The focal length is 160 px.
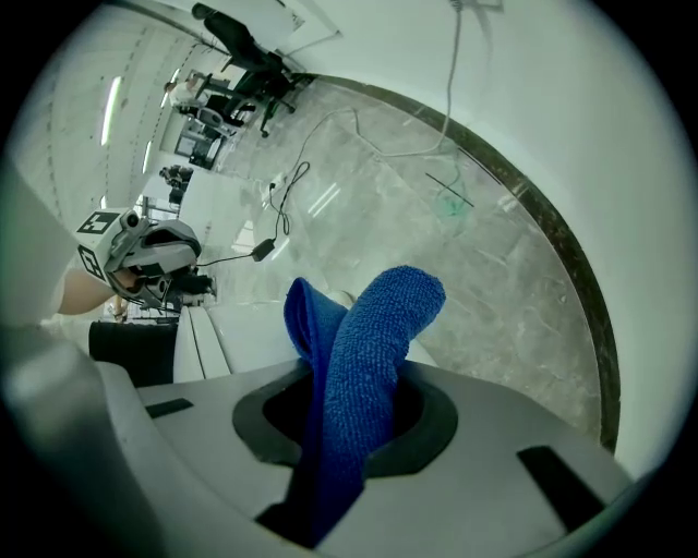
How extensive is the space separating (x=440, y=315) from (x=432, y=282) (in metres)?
0.358

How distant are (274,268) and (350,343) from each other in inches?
35.15

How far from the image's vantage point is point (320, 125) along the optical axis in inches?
29.44

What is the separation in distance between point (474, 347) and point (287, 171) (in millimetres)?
1203

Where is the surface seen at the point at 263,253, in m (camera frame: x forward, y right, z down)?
(0.419, -0.232, -0.061)

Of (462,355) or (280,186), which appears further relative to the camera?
(280,186)

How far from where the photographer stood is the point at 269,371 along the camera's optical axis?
0.253ft

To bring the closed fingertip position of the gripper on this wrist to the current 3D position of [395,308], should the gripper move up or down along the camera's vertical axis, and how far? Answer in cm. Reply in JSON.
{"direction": "up", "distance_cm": 3.6}

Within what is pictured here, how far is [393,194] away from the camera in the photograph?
1.591ft

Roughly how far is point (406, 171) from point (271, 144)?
4.466 ft

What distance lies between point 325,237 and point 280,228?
1.204 feet

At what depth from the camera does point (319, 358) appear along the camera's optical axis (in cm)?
7.6

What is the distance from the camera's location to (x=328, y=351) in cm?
7.8

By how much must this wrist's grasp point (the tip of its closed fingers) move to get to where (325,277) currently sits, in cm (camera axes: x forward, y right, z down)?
(52.2, -8.1, -4.7)

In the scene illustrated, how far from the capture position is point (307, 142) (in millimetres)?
803

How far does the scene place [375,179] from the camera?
0.525m

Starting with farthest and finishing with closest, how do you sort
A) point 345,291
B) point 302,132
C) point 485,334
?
point 302,132
point 345,291
point 485,334

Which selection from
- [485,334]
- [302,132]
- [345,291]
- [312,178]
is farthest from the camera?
[302,132]

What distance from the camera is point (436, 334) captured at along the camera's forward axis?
1.271 feet

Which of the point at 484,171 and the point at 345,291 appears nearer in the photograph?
the point at 484,171

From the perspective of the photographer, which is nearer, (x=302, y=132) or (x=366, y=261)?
(x=366, y=261)

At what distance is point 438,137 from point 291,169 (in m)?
0.804

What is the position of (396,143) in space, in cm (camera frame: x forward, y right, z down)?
(47.9, 17.0, -46.9)

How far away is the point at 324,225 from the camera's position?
0.654 meters

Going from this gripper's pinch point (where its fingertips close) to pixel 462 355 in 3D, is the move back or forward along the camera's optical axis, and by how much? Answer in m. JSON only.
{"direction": "forward", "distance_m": 0.236}

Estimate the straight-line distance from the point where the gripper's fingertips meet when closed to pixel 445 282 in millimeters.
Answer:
380

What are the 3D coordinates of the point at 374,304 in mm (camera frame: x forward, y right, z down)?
(85, 14, 15)
